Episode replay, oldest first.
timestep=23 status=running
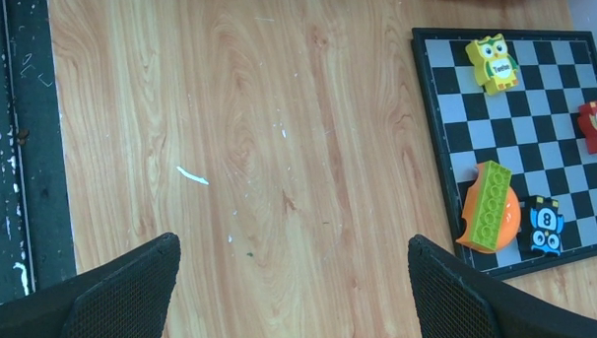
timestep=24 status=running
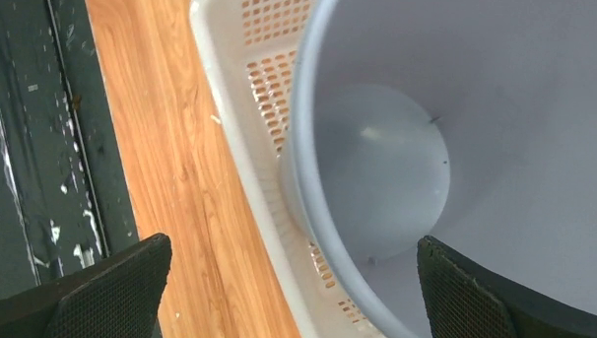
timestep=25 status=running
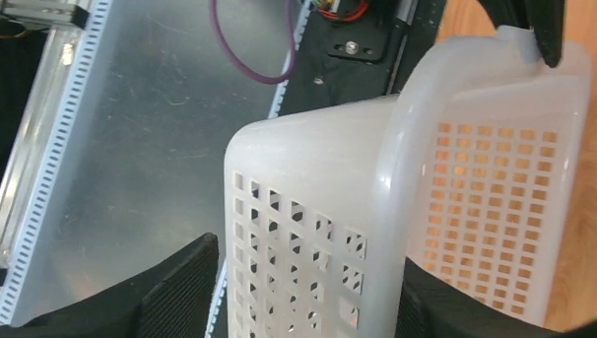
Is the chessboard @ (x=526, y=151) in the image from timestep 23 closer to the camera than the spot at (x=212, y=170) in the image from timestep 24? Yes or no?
no

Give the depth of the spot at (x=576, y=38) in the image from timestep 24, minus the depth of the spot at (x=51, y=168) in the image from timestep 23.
-4.3 inches

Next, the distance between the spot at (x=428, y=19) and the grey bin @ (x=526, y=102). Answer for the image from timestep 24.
approximately 4.4 inches

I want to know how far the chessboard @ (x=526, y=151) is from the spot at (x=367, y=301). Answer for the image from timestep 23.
approximately 11.3 inches

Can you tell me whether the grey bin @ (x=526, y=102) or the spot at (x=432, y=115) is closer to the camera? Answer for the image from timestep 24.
the grey bin @ (x=526, y=102)

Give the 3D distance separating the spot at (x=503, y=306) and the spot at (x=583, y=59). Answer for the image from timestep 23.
approximately 26.4 inches

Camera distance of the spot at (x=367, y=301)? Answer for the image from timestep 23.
approximately 17.6 inches

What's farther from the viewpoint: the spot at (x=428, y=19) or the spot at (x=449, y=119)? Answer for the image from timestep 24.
the spot at (x=449, y=119)

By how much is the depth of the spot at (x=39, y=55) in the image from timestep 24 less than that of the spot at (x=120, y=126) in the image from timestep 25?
7.2 inches

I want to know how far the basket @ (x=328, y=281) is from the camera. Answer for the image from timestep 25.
approximately 5.0 inches

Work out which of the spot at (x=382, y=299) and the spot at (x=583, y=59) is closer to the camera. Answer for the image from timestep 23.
the spot at (x=382, y=299)

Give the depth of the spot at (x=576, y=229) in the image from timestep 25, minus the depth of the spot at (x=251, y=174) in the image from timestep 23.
-3.1 inches

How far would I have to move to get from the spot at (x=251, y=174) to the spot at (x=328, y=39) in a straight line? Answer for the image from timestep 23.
approximately 7.4 inches

